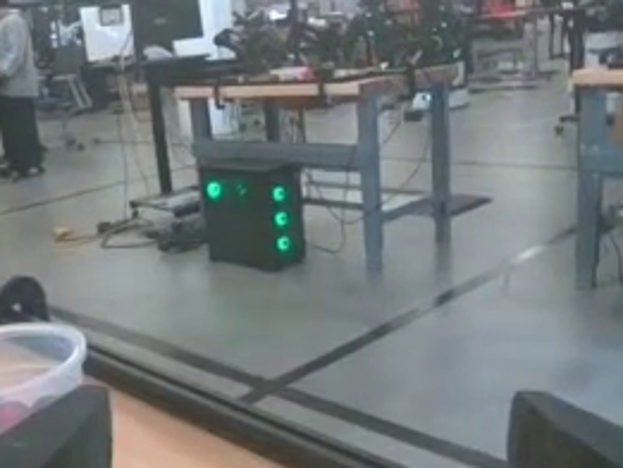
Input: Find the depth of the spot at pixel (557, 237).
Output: 3.69 m
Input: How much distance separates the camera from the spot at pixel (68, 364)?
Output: 0.42 m
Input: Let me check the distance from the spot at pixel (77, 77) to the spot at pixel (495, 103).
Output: 2.70 m
